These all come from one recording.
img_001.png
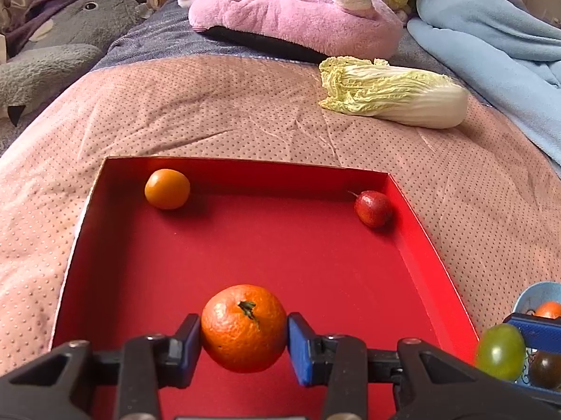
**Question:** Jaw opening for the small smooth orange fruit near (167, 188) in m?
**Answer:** Approx. 0.034 m.

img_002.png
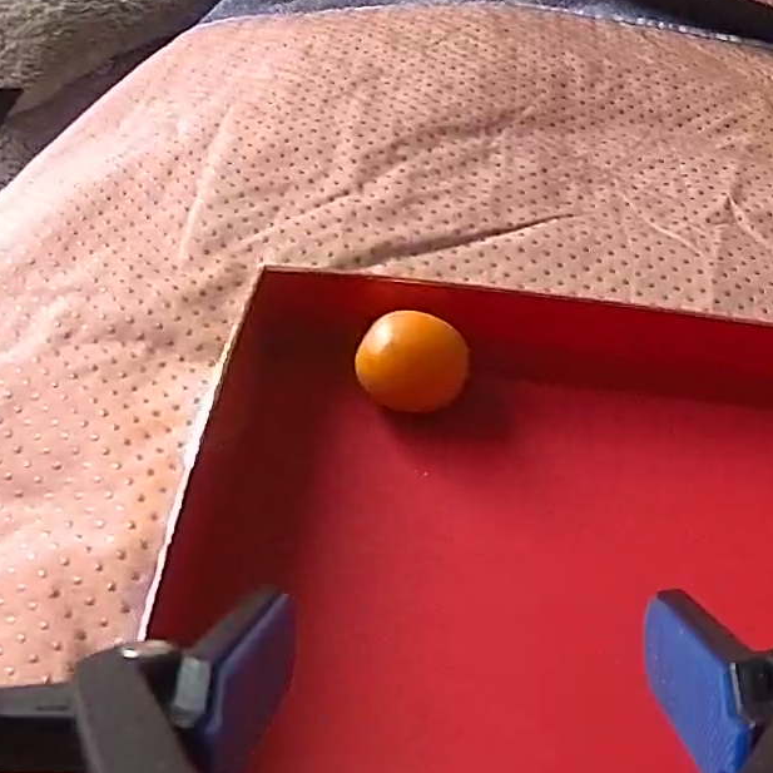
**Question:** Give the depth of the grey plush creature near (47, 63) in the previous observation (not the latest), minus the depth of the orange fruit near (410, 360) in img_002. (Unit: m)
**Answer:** 0.351 m.

